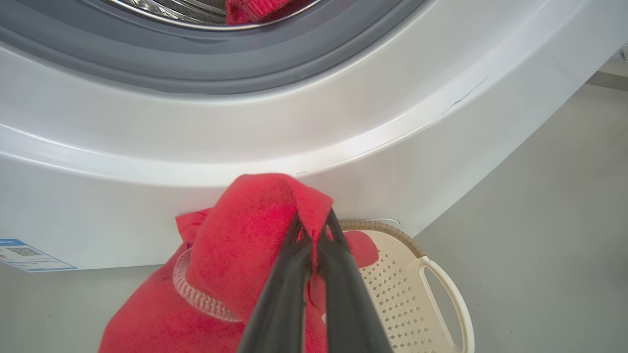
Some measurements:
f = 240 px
> Would the spot at pixel (554, 25) be more than 300 millimetres from the camera in this shot?
A. No B. Yes
A. No
> camera to the spot at pixel (190, 26) distance pls
A. 155 millimetres B. 274 millimetres C. 483 millimetres
A. 155 millimetres
> How far are the spot at pixel (55, 276) and the spot at pixel (453, 71) from each other?
A. 1029 millimetres B. 535 millimetres
B. 535 millimetres
> Would you say the spot at pixel (453, 71) or the spot at pixel (55, 299) is farther from the camera?
A. the spot at pixel (453, 71) B. the spot at pixel (55, 299)
B. the spot at pixel (55, 299)
> The spot at pixel (301, 151) or the spot at pixel (55, 276): which one is farther away from the camera?
A. the spot at pixel (301, 151) B. the spot at pixel (55, 276)
B. the spot at pixel (55, 276)
> Distance of the spot at pixel (301, 151) relative to the spot at pixel (554, 25)?
A. 202 millimetres B. 86 millimetres C. 132 millimetres
A. 202 millimetres
> Depth to the spot at pixel (245, 159), please.
A. 378 millimetres B. 236 millimetres
B. 236 millimetres
> The spot at pixel (245, 159) is how far from the spot at pixel (190, 26)?
A. 65 millimetres B. 115 millimetres
B. 115 millimetres
